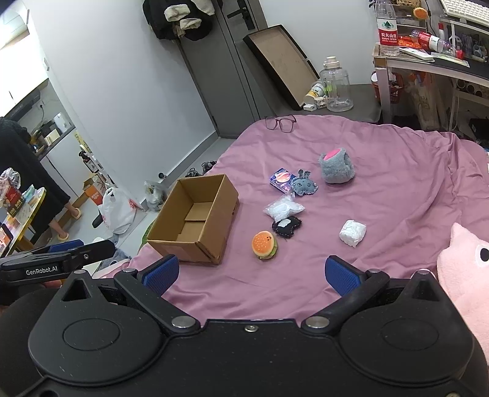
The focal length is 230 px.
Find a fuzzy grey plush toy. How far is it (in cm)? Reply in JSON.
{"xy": [336, 165], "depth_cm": 48.7}
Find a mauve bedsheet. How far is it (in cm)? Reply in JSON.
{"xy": [416, 182], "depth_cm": 43.6}
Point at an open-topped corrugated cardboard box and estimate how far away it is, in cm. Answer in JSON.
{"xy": [191, 228], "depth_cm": 59.3}
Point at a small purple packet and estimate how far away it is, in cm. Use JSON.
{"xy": [281, 180], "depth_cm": 58.1}
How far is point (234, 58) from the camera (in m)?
1.287
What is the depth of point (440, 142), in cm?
46.7
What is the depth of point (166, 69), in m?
1.393
